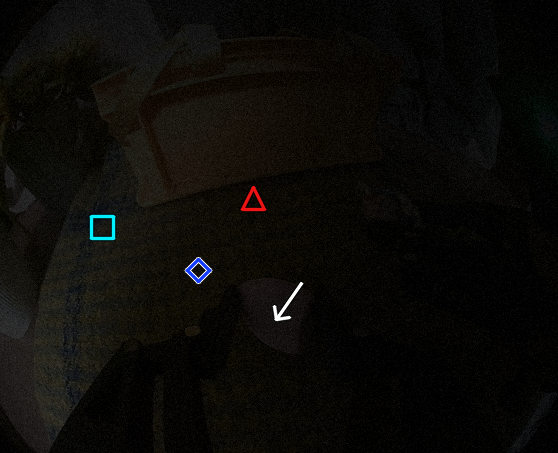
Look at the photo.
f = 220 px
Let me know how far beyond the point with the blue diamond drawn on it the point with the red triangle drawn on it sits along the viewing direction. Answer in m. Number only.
0.047

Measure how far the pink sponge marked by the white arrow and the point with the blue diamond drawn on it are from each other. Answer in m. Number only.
0.079

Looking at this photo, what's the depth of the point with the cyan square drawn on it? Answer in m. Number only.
0.178

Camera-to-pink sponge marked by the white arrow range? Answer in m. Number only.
0.097

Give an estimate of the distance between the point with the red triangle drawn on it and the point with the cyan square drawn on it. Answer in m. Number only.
0.172

